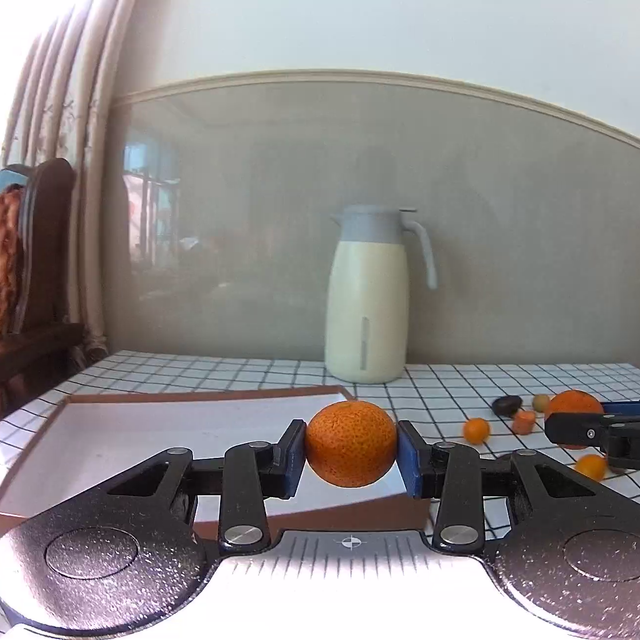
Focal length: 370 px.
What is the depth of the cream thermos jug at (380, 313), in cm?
56.6
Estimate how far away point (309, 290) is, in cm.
67.5
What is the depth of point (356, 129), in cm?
61.0
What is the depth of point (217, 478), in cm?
9.3
